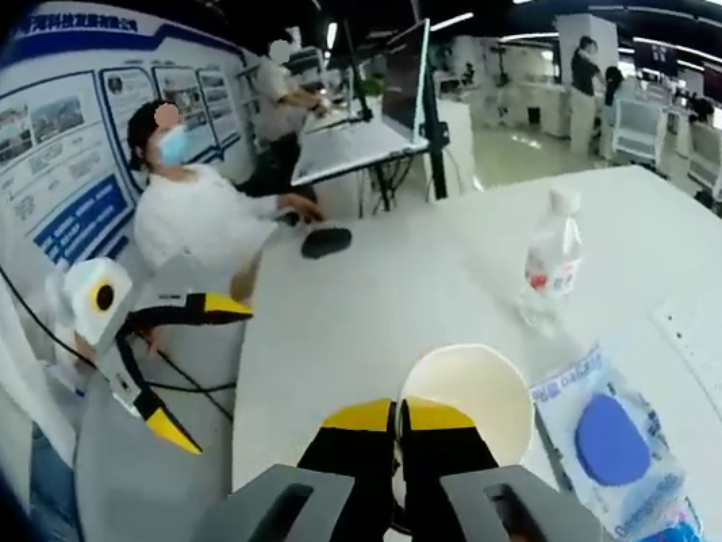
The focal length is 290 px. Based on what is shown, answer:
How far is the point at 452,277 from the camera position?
0.407 meters

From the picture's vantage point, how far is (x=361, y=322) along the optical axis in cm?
38.4

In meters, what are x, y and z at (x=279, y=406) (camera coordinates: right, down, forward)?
(-0.102, 0.162, 0.307)

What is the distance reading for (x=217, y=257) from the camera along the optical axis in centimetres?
74.9

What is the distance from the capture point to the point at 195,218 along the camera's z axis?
724 mm

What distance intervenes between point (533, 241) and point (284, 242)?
49.6 cm

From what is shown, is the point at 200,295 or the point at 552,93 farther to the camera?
the point at 552,93

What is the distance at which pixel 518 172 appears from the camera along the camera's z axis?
236.2cm

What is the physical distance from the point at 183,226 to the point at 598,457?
3.097 feet

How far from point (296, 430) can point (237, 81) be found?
519.3cm

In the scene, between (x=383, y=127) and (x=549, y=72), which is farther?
(x=549, y=72)

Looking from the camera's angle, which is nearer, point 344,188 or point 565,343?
point 565,343

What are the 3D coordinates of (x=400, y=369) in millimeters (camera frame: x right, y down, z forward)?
(44, 113, 312)

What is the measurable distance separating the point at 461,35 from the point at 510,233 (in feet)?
16.845

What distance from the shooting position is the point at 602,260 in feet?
1.132

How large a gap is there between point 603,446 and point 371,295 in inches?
14.28

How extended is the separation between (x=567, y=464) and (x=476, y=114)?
5.052 m

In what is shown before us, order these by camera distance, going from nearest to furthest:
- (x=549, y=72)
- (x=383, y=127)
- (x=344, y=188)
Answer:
(x=383, y=127) → (x=344, y=188) → (x=549, y=72)

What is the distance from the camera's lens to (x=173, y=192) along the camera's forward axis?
2.225ft

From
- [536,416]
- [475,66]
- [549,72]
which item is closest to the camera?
[536,416]

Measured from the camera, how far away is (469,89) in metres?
3.873

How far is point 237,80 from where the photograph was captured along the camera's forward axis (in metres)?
3.684

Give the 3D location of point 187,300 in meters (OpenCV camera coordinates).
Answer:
(-0.169, 0.028, 0.238)
